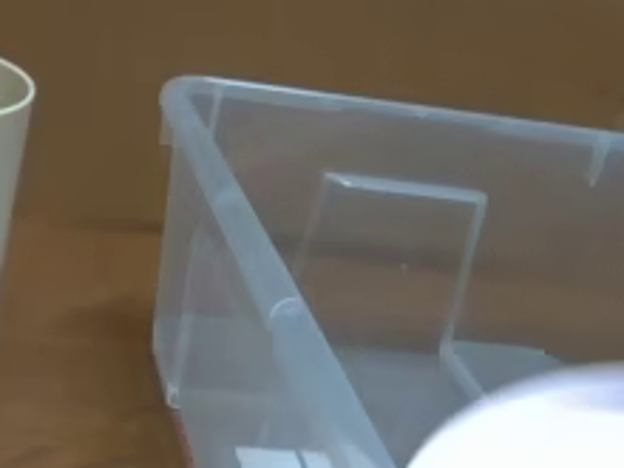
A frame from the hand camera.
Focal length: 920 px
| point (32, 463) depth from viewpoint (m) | 0.37 |
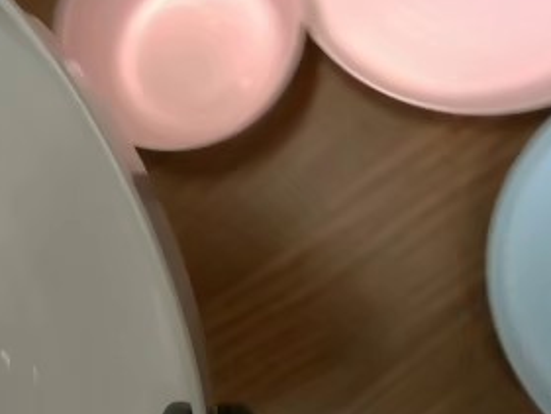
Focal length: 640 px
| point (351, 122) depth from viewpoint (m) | 0.33 |
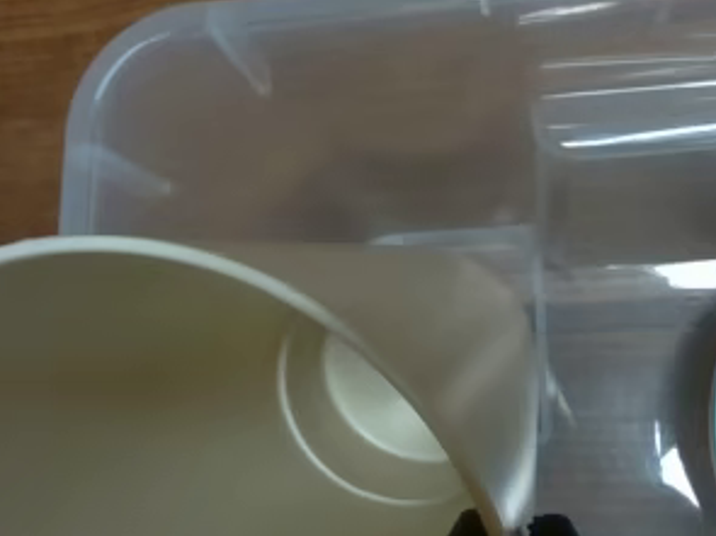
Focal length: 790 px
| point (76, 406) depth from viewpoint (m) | 0.14 |
